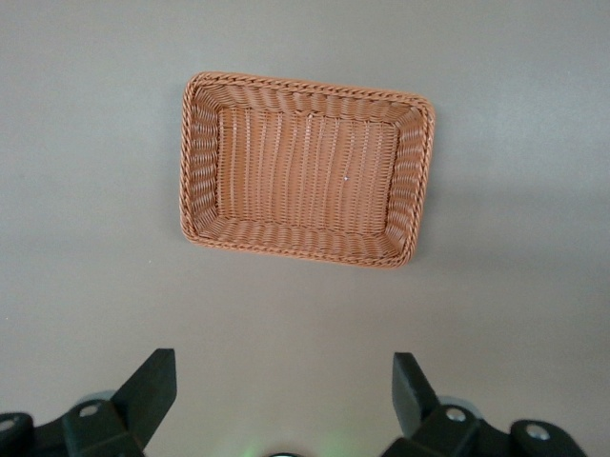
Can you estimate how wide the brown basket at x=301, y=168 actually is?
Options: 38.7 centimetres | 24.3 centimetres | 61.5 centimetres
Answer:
24.3 centimetres
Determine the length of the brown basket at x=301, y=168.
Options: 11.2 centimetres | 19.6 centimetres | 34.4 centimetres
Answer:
34.4 centimetres
